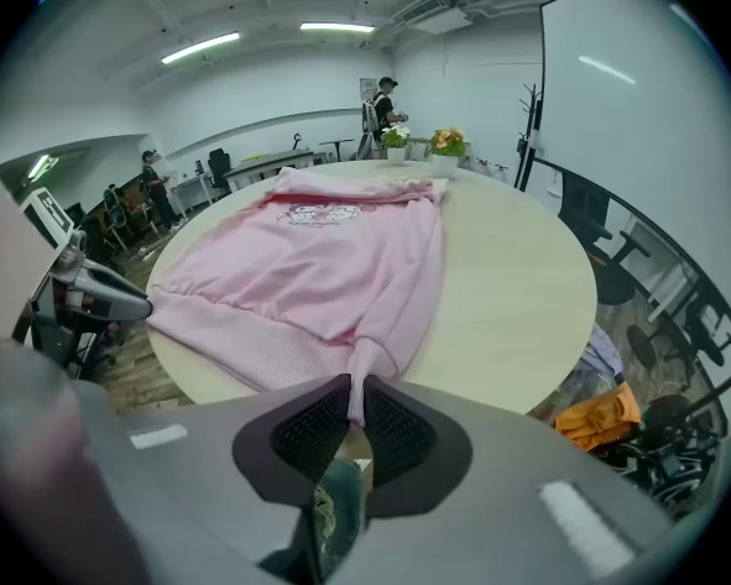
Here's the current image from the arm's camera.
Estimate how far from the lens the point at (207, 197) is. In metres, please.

2.997 m or so.

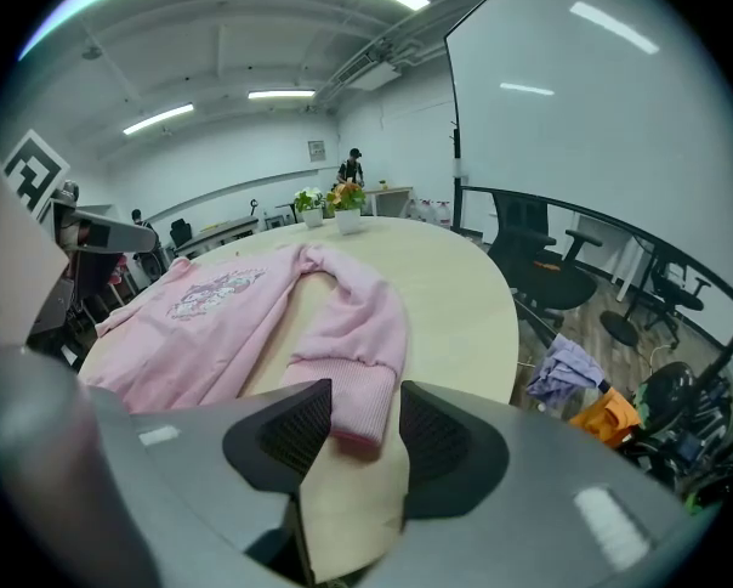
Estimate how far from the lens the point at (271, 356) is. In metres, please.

0.159 m or so.

